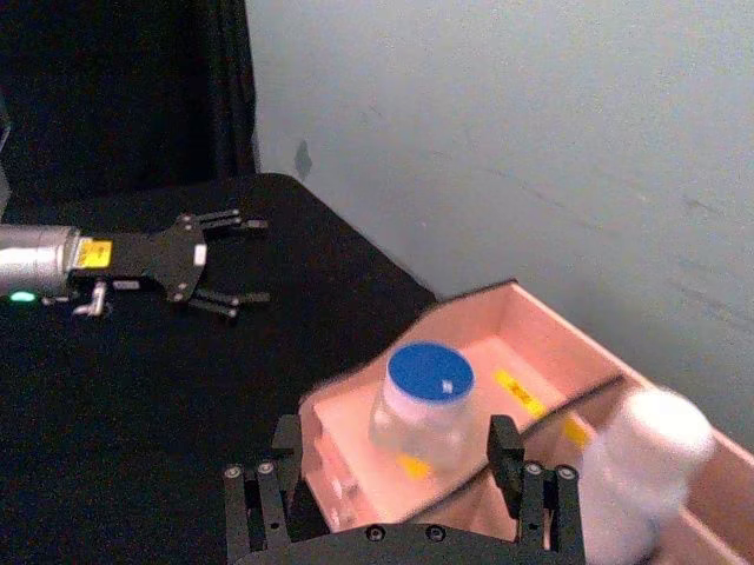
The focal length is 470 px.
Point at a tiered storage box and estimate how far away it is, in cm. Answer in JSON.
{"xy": [355, 413], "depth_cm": 31.9}
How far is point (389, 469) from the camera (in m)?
0.287
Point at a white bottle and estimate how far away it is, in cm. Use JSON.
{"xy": [641, 459], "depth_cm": 19.4}
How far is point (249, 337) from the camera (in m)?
0.501
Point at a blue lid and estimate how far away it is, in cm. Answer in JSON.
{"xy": [428, 393], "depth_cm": 25.0}
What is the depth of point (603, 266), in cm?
38.8
